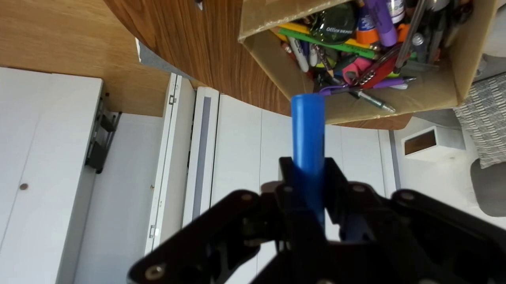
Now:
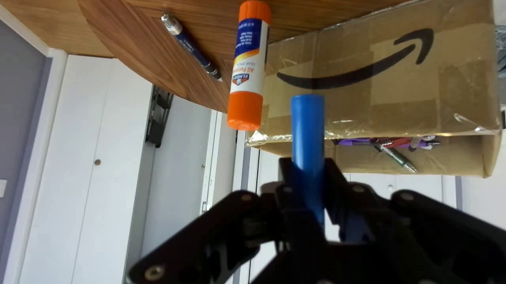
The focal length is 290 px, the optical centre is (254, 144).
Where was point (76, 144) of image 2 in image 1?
out of view
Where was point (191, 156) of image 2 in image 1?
[137, 181]
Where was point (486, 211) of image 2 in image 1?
hidden
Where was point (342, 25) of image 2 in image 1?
out of view
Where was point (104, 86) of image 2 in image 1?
[39, 102]
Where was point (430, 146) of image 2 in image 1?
[405, 84]
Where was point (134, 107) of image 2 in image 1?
[74, 125]
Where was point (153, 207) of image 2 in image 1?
[89, 239]
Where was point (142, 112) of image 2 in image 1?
[83, 131]
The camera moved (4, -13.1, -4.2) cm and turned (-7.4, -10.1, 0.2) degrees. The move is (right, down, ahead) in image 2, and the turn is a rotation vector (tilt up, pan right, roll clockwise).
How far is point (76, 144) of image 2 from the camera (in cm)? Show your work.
Match in image 1: out of view, so can't triangulate
Estimated depth ≈ 248.1 cm
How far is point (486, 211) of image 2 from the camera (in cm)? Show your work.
Match in image 1: hidden, so can't triangulate
Estimated depth ≈ 232.0 cm
